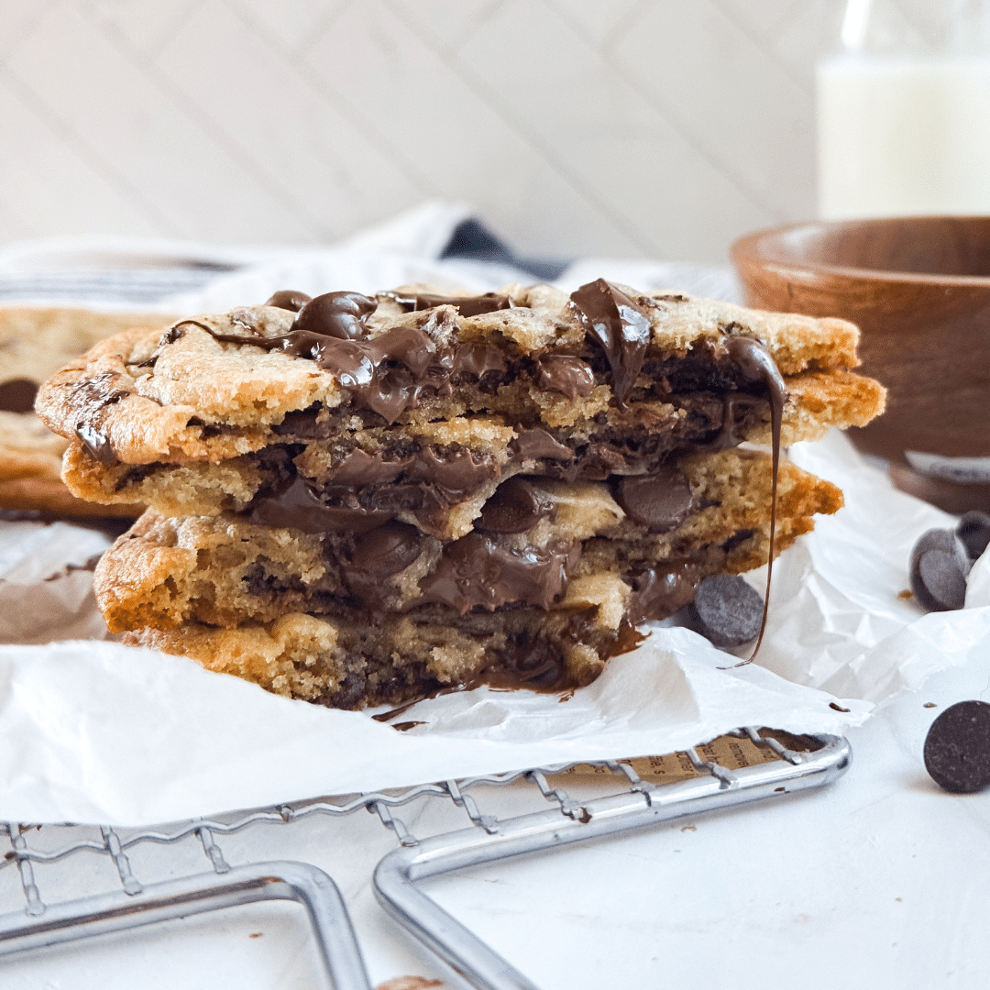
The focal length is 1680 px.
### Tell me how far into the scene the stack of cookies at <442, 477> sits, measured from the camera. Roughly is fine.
about 21 centimetres

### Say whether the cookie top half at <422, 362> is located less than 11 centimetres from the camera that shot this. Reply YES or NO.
NO

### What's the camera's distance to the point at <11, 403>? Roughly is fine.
about 27 centimetres

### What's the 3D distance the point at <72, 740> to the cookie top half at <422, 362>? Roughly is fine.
about 6 centimetres

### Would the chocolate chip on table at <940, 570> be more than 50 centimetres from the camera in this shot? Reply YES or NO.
NO

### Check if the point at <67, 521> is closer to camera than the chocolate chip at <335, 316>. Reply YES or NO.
NO

